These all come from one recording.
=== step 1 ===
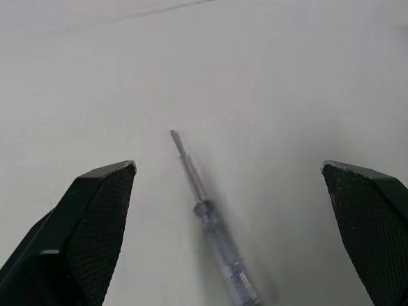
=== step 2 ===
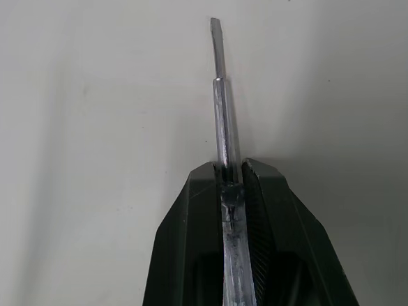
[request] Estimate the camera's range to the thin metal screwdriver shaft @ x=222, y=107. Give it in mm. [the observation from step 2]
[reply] 99 mm
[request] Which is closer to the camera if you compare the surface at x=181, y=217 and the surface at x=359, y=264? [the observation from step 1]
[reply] The surface at x=359, y=264
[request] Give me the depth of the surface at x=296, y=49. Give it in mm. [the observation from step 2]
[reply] 98 mm
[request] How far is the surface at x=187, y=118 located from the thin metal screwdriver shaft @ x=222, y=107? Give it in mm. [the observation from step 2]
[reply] 13 mm
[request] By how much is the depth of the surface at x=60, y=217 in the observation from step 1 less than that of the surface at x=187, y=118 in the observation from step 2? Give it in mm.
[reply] 39 mm
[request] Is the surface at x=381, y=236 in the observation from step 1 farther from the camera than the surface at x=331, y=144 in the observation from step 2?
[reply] No
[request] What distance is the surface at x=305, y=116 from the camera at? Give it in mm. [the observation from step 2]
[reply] 98 mm
